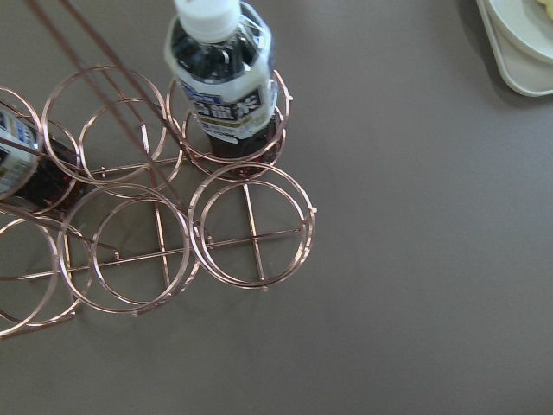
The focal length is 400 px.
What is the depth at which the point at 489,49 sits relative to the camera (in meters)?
0.43

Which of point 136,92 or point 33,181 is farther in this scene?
point 136,92

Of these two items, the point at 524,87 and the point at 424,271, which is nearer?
the point at 424,271

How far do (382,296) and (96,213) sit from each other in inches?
11.29

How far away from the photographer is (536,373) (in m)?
0.38

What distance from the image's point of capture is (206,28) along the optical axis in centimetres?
19.4

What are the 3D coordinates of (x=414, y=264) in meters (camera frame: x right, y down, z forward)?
(0.135, 0.054, 0.394)

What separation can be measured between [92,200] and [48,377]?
0.543 ft

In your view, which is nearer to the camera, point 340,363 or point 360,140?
point 340,363

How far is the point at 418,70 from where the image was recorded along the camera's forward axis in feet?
1.40

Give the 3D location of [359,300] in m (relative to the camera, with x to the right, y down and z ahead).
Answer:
(0.079, 0.087, 0.386)

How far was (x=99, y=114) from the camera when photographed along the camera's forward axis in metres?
0.40

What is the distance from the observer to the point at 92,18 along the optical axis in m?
0.42

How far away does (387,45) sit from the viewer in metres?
0.43

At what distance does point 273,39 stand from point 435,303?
31.3cm

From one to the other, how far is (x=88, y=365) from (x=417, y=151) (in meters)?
0.38

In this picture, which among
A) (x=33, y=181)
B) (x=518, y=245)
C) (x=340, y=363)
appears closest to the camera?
(x=33, y=181)

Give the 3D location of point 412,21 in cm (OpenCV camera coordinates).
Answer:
(14.6, -20.4, 43.3)

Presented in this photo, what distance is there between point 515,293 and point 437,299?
79 mm

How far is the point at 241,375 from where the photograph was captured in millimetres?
370

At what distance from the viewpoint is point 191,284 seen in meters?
0.38

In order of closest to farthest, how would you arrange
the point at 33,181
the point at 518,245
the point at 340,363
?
the point at 33,181
the point at 340,363
the point at 518,245

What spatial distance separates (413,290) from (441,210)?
85mm
